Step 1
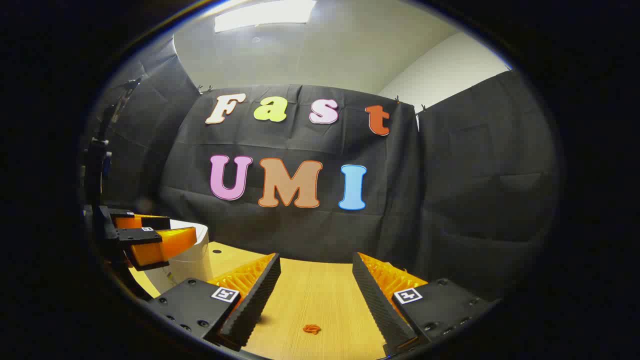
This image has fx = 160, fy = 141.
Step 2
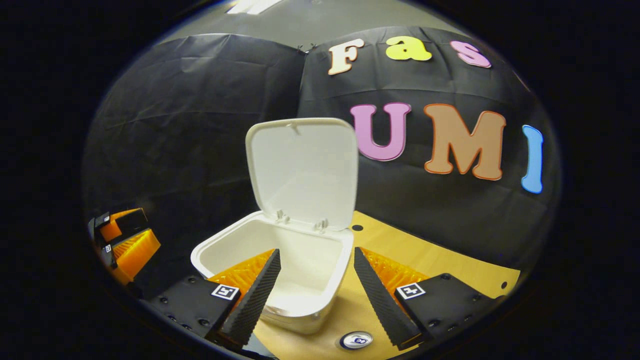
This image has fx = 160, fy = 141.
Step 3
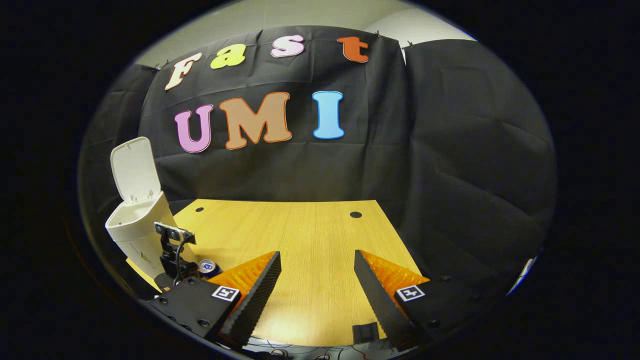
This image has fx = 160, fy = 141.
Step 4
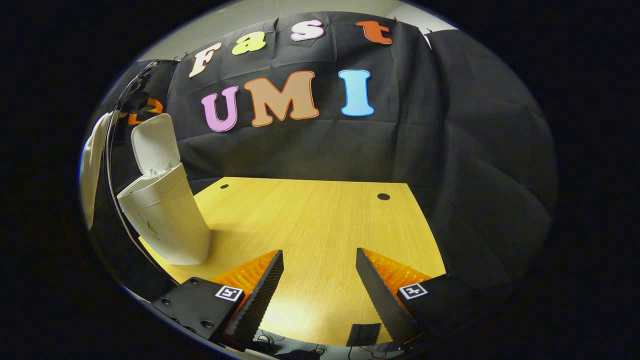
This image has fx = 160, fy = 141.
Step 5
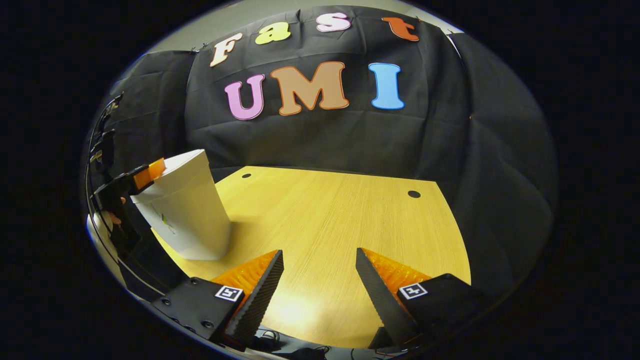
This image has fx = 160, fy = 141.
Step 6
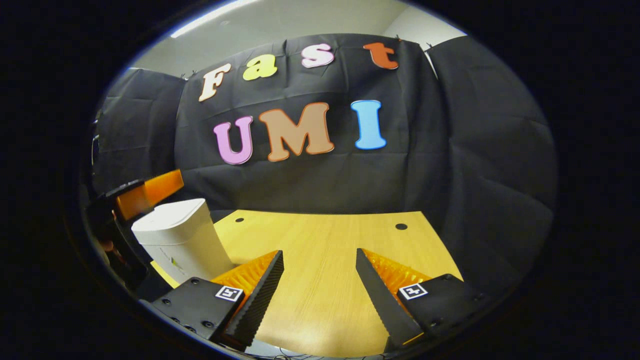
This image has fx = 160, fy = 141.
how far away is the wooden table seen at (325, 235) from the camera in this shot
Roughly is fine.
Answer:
Around 69 centimetres
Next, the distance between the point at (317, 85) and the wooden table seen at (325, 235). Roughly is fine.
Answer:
Around 88 centimetres
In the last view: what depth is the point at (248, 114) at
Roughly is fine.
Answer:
Around 80 centimetres
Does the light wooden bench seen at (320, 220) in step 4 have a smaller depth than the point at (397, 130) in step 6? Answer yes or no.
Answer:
Yes
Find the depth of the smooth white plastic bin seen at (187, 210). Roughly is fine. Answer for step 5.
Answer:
Around 27 centimetres
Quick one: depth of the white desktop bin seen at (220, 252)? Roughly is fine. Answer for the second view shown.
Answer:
Around 21 centimetres
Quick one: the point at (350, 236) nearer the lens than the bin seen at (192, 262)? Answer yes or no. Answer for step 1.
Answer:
No
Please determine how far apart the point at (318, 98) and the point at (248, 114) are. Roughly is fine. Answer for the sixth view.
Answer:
Around 42 centimetres
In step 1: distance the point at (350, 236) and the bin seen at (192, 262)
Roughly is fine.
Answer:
Around 86 centimetres
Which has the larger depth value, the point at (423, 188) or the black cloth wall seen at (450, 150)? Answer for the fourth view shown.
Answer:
The point at (423, 188)
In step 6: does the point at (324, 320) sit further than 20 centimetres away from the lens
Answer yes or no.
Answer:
Yes
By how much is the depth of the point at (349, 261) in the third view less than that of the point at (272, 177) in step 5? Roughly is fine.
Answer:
31 centimetres
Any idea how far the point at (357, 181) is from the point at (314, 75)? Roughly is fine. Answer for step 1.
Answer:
Around 215 centimetres
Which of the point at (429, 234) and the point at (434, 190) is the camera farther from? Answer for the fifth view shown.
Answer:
The point at (434, 190)
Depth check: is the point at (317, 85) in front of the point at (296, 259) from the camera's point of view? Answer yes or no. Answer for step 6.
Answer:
No
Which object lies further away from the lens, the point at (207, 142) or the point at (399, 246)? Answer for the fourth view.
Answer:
The point at (207, 142)
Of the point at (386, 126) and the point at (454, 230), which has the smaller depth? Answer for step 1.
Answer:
The point at (454, 230)
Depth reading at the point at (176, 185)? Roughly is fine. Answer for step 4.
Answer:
Around 30 centimetres
